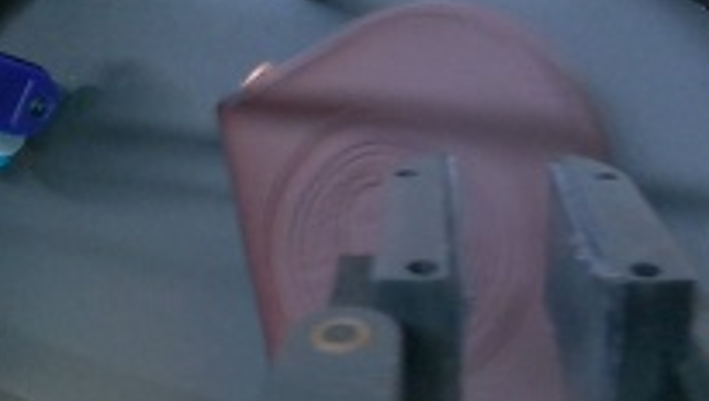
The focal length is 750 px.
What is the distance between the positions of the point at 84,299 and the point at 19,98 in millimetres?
64

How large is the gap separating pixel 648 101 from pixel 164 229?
14.2cm

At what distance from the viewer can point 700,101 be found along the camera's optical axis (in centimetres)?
16.0

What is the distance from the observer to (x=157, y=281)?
0.23 metres

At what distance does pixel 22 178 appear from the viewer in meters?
0.26

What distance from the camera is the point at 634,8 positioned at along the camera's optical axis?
16.9 cm

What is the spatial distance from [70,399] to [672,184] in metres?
0.18

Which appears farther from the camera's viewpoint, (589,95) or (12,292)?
(12,292)

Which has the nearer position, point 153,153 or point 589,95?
point 589,95

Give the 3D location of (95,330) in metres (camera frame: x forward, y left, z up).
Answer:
(0.237, 0.077, -0.039)

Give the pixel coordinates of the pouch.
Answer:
(396, 105)

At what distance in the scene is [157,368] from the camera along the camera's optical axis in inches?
8.82

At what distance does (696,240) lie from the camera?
15.8cm

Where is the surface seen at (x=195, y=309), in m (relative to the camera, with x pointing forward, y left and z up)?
(0.220, 0.044, -0.031)

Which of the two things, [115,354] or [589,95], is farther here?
[115,354]

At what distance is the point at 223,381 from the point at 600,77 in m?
0.13

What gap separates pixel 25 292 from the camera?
0.831ft

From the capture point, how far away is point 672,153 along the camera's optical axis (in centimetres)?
16.2
